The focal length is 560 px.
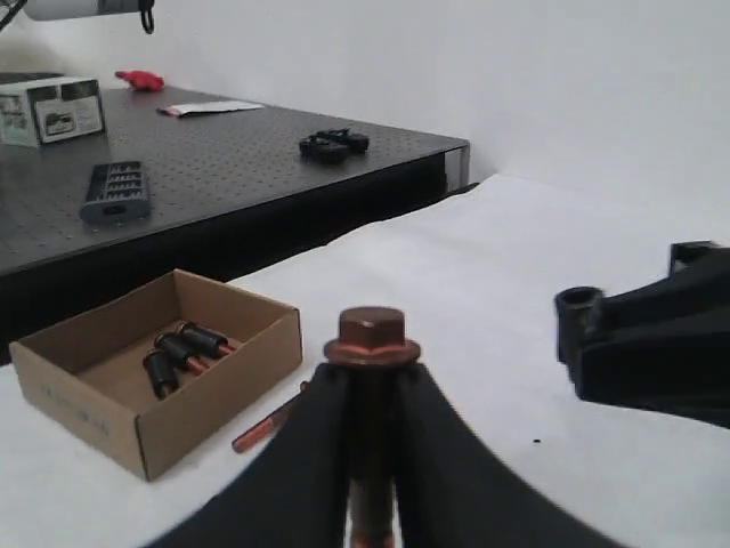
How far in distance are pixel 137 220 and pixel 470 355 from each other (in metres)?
0.38

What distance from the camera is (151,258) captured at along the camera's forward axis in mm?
584

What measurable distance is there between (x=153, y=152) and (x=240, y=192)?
27.1 centimetres

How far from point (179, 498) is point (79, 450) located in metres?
0.09

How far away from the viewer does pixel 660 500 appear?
1.057 feet

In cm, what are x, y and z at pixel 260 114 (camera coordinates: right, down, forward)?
(-22.1, -28.5, 119.0)

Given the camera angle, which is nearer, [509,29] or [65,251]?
[65,251]

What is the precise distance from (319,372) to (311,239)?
0.63 meters

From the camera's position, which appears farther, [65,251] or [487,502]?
[65,251]

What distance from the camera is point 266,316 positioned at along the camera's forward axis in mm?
452

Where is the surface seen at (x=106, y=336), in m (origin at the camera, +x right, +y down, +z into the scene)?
(-0.211, 0.070, 0.462)

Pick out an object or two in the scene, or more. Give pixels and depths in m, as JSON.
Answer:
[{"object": "copper bolt", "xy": [371, 336], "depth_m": 0.112}, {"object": "cardboard box", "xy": [218, 388], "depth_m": 0.376}]

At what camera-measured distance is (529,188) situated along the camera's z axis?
86.4cm

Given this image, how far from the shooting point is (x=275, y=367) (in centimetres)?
42.3

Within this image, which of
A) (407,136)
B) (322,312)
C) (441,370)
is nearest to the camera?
(441,370)

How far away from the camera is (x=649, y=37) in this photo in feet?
2.31

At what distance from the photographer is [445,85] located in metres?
0.94

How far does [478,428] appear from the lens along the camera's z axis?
1.248 ft
